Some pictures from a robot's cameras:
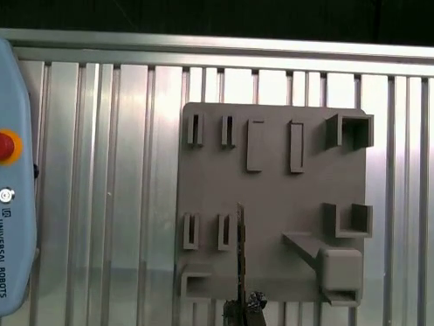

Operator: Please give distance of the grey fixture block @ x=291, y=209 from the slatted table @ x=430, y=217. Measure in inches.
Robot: 6.4 inches.
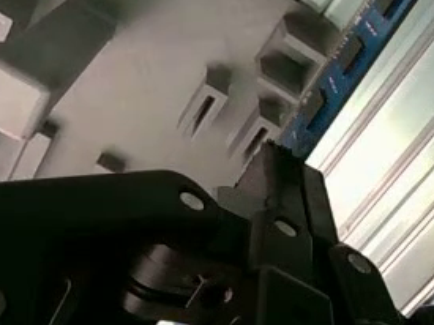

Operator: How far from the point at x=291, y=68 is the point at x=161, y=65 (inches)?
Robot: 3.0 inches.
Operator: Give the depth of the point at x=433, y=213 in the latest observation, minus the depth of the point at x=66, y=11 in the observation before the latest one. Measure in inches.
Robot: -30.5 inches.
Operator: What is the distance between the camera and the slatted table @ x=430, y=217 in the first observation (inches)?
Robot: 15.3 inches.
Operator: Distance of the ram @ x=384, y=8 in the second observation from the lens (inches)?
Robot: 6.6 inches.
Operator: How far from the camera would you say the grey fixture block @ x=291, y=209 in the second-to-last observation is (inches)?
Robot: 15.0 inches.
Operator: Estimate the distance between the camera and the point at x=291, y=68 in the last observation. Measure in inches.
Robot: 13.9 inches.
